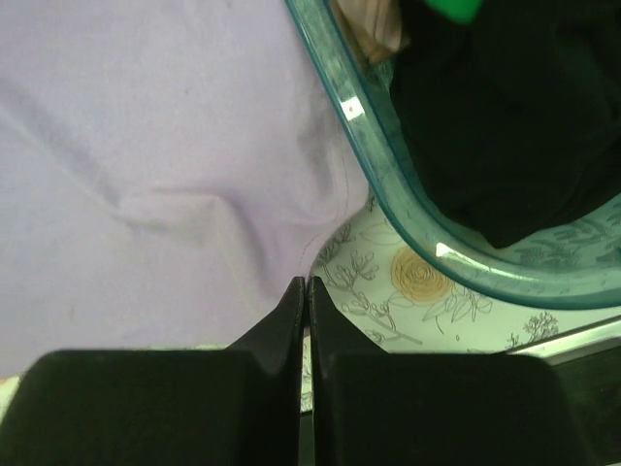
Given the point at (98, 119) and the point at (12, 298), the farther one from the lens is the point at (12, 298).
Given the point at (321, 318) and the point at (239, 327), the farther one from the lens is the point at (239, 327).
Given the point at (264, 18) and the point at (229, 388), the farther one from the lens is the point at (264, 18).
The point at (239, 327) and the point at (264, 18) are 20 centimeters apart.
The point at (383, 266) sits 24 centimeters from the camera.
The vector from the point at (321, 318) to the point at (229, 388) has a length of 7 centimeters.
